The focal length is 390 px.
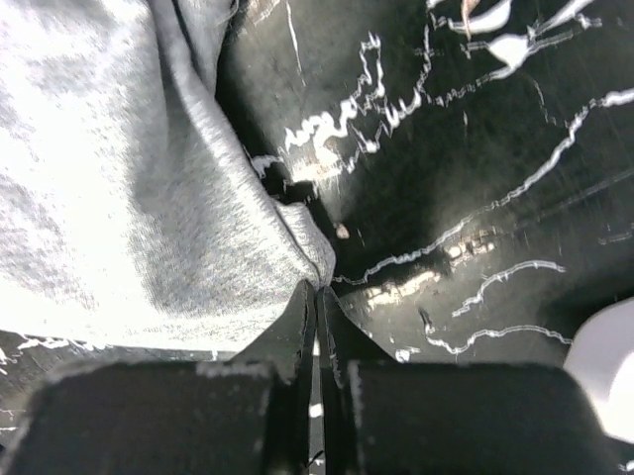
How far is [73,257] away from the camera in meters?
0.146

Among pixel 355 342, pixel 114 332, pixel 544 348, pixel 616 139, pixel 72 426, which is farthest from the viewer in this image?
pixel 114 332

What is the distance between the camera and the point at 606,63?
0.101m

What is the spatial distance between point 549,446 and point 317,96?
11.0cm

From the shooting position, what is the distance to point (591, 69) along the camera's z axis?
0.102 metres

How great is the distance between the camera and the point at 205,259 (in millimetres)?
143

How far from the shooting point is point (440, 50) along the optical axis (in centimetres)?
10.7

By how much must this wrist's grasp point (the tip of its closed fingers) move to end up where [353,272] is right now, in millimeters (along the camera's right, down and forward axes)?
(14, -8, -4)

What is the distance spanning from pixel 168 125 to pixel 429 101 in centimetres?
8.1

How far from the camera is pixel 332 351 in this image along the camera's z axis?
83 mm

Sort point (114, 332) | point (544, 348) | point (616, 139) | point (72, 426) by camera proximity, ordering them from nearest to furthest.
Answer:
1. point (72, 426)
2. point (616, 139)
3. point (544, 348)
4. point (114, 332)

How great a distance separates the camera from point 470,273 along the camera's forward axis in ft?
0.446

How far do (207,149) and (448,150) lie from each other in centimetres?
7.6

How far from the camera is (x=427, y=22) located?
105 mm

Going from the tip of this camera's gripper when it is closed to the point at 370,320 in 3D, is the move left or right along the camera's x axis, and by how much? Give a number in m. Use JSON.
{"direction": "right", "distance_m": 0.022}

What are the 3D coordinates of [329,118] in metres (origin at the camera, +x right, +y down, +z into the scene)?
(0.003, -0.039, 0.122)

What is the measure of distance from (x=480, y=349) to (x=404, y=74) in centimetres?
10.5

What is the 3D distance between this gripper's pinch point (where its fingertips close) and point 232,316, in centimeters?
3.5

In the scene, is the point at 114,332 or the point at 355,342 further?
the point at 114,332

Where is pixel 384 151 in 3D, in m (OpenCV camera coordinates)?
(0.020, -0.028, 0.123)

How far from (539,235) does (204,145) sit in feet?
0.367

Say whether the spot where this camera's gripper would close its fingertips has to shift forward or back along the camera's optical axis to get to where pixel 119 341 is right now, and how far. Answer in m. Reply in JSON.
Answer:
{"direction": "forward", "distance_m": 0.022}

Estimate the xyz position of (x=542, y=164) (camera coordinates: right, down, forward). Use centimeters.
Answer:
(6.6, -2.3, 11.5)

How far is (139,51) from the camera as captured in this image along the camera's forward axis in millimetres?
109

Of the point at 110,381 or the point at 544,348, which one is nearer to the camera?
the point at 110,381

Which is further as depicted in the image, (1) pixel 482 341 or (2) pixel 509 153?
(1) pixel 482 341
